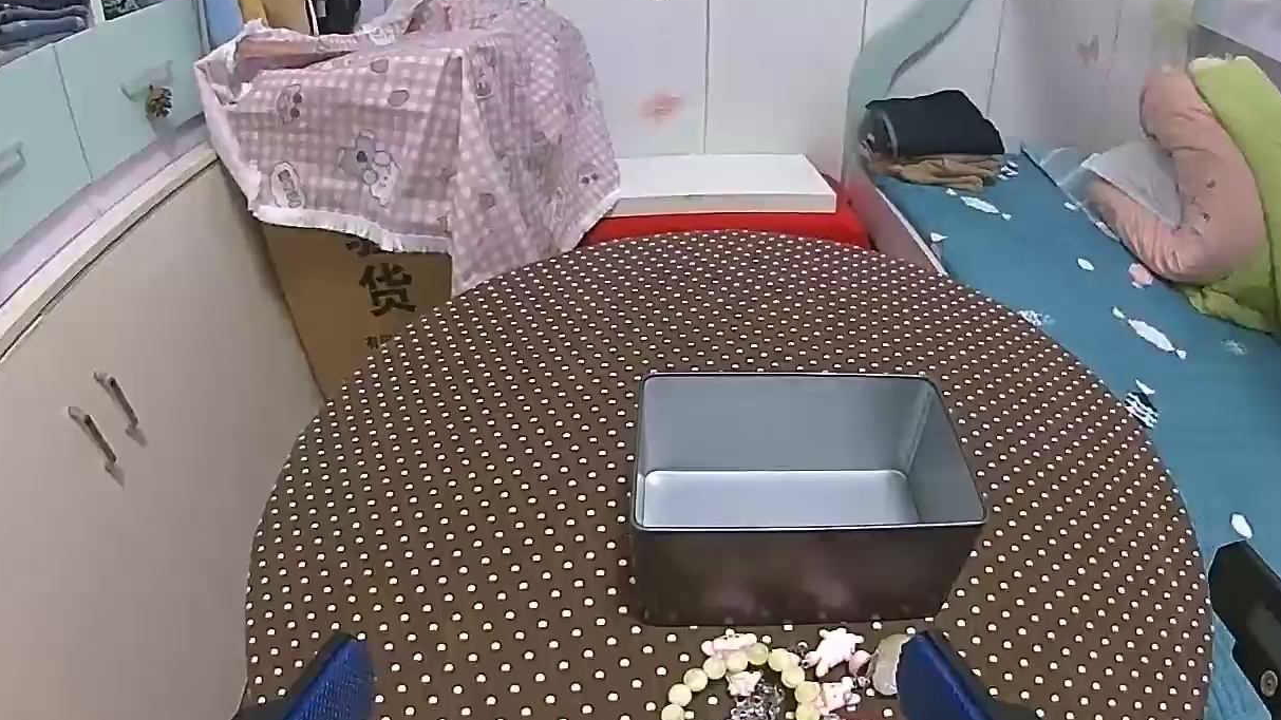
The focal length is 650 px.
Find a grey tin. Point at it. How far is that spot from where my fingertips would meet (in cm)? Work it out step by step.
Where the fingertips would meet: pixel (639, 625), depth ≈ 13.1 cm
Grey tin: pixel (803, 583), depth ≈ 26.2 cm
Ahead = object depth − fingertip depth = 26.2 − 13.1 = 13.1 cm
Right of the fingertips ≈ 6.7 cm
Down from the fingertips ≈ 1.8 cm
Straight-line distance = √(ahead² + right² + down²) = √(13.1² + 6.7² + 1.8²) = 14.8 cm
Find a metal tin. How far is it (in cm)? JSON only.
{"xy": [803, 477], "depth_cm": 34.3}
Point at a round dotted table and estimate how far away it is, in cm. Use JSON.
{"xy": [481, 509], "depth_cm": 34.3}
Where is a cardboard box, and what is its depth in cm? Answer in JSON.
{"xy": [370, 292], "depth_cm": 107.4}
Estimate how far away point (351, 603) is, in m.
0.300
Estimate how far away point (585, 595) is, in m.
0.302
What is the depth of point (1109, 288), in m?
1.040
